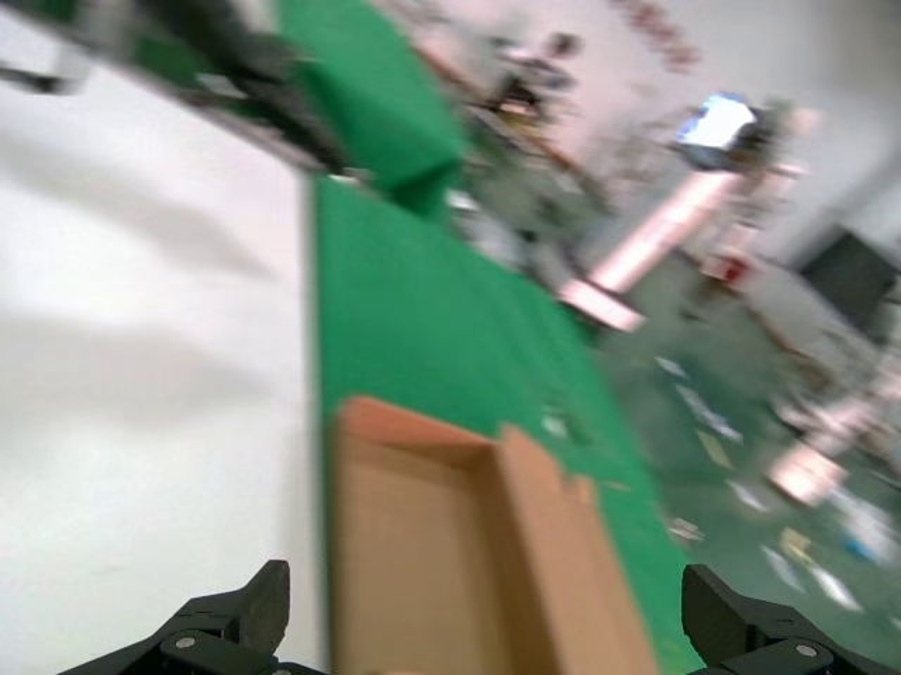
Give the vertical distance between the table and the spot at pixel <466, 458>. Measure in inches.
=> Measured up from the table, the spot at pixel <466, 458> is at 0.8 in.
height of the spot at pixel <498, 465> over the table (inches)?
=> Relative to the table, the height of the spot at pixel <498, 465> is 1.9 in.
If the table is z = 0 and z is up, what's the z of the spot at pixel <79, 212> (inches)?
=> The spot at pixel <79, 212> is 0.0 in above the table.
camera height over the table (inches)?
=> The camera is 14.3 in above the table.
